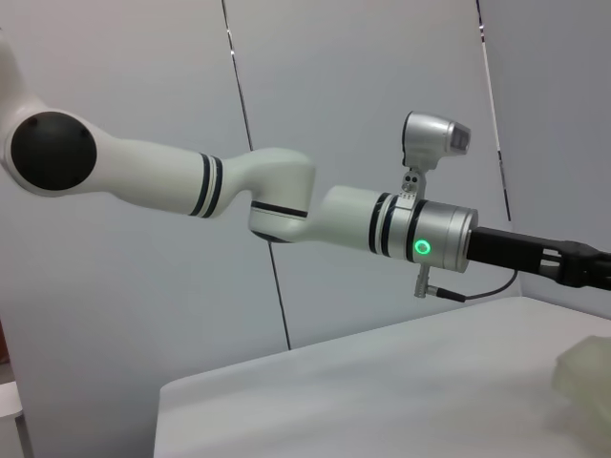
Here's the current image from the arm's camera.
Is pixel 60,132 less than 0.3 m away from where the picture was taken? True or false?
false

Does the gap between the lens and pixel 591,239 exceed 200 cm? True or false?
false

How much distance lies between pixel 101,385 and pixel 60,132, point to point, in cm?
about 55.1 cm

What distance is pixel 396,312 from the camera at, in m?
about 0.958 m

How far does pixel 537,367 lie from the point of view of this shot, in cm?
about 66.9 cm

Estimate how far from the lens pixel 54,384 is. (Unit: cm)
about 89.5 cm

